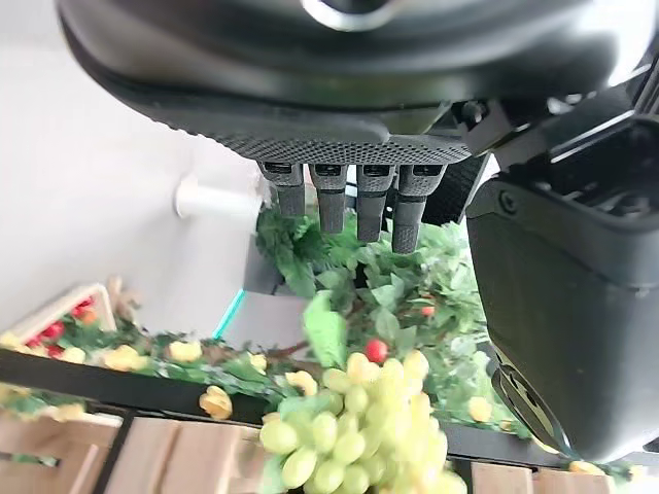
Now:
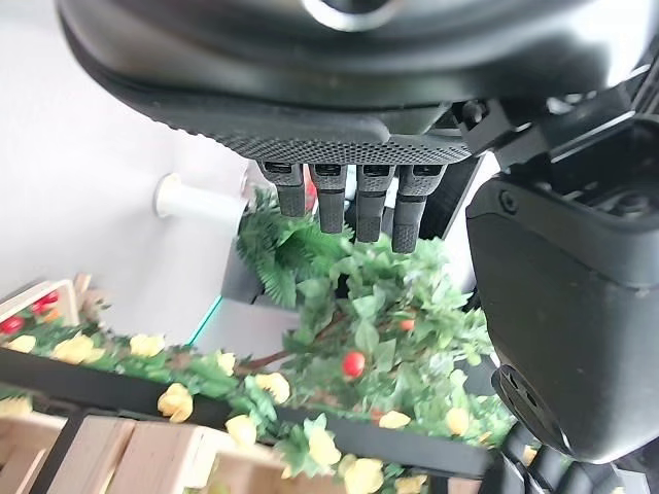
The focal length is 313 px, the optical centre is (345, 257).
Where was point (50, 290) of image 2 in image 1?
[86, 294]
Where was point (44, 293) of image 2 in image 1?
[80, 298]
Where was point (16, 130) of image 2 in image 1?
[40, 145]
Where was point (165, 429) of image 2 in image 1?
[208, 427]
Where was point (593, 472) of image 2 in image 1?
hidden
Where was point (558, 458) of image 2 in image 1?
hidden
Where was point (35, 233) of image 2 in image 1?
[67, 241]
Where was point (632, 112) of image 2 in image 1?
on the gripper
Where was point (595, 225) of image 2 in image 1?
on the gripper
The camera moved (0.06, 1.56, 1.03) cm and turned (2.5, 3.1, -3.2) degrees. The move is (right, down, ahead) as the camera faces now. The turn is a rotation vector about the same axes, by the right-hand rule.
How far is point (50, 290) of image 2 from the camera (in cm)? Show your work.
Same point in image 1: (86, 294)
Lens distortion: small
With the camera's turn undone = (86, 294) rotated by (-2.5, -3.1, 3.2) degrees = (52, 294)
Parallax in y = 294 - 290 = 4 px, too small to triangulate
Depth by eye ≈ 110.8 cm
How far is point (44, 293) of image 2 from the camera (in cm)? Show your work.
Same point in image 1: (80, 298)
Lens distortion: small
With the camera's turn undone = (80, 298) rotated by (-2.5, -3.1, 3.2) degrees = (45, 298)
Parallax in y = 298 - 293 = 5 px, too small to triangulate
Depth by eye ≈ 108.1 cm
